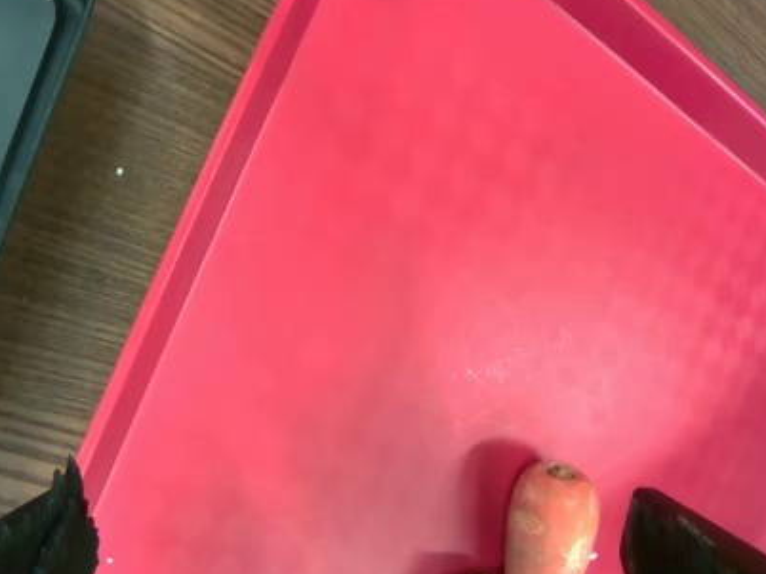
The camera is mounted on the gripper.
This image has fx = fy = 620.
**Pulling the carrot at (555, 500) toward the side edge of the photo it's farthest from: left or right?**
Left.

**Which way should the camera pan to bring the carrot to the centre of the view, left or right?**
Right.

